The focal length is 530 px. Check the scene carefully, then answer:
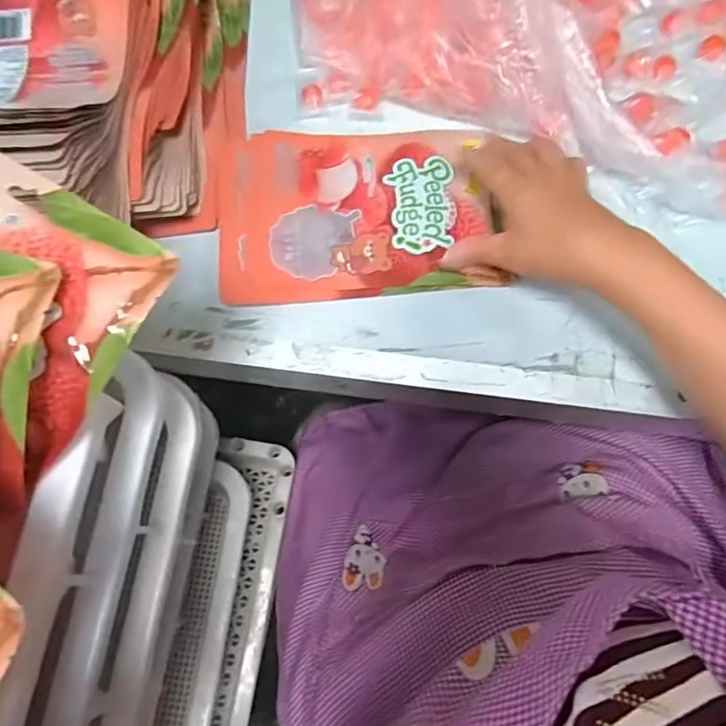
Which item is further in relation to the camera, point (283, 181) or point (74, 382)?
point (283, 181)

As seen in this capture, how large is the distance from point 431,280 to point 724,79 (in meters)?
0.349

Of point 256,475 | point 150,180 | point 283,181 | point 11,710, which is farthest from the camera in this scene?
point 256,475

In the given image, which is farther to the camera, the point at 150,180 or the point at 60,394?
the point at 150,180

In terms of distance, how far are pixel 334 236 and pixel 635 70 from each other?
322mm

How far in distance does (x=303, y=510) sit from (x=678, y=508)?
34.0 cm

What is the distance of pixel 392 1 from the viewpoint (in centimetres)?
46.4

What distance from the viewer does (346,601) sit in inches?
16.05

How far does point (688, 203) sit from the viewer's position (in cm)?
44.5

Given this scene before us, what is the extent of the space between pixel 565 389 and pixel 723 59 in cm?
37.0

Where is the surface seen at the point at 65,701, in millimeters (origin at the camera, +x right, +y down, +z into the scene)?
(-158, 179, 278)

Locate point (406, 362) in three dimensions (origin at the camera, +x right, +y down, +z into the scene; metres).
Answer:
(0.035, -0.001, 0.415)

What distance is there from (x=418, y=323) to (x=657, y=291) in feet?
0.555

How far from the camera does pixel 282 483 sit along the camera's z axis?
1.930 ft

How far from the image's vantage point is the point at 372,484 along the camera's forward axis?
0.526 metres

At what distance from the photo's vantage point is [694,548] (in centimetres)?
39.9

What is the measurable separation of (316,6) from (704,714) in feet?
1.886

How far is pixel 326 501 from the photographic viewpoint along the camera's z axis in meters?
0.536

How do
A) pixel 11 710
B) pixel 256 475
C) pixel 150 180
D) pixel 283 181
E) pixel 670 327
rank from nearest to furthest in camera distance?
pixel 11 710 < pixel 670 327 < pixel 150 180 < pixel 283 181 < pixel 256 475

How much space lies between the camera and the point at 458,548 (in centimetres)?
39.0

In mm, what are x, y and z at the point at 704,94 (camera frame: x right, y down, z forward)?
(324, -255, 498)

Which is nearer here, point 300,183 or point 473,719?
point 473,719

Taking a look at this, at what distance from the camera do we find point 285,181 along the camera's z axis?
46.4 centimetres
